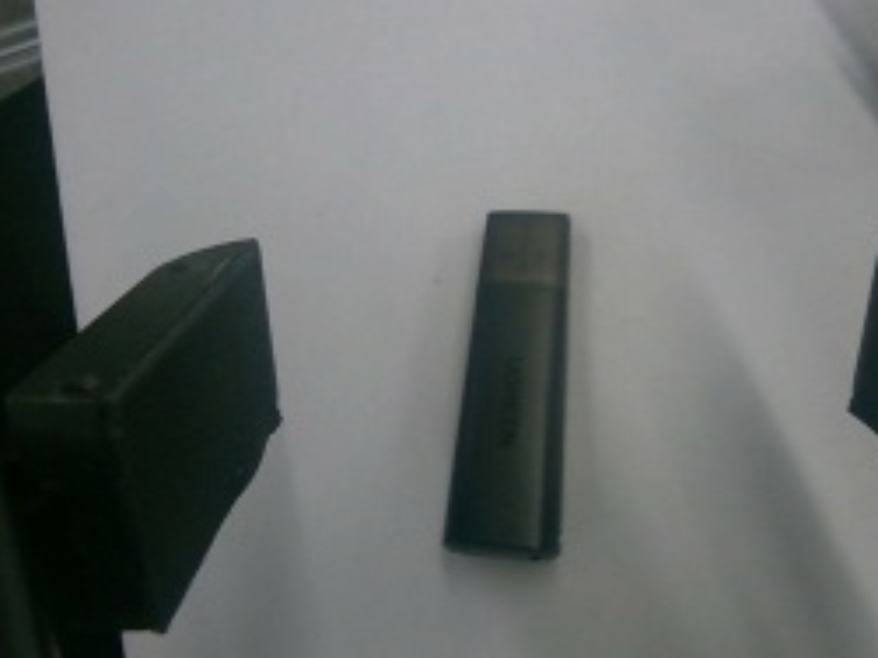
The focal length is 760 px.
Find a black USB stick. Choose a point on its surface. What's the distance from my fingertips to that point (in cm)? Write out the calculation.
Where the fingertips would meet: at (572, 355), depth ≈ 11.2 cm
Black USB stick: at (512, 428), depth ≈ 12.3 cm
Forward = object depth − fingertip depth = 12.3 − 11.2 = 1.1 cm
Right of the fingertips ≈ -0.9 cm
Down from the fingertips ≈ 1.3 cm
Total distance = √(forward² + right² + down²) = √(1.1² + (-0.9)² + 1.3²) = 1.9 cm
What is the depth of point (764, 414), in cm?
12.8
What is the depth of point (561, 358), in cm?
12.9
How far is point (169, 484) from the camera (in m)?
0.073
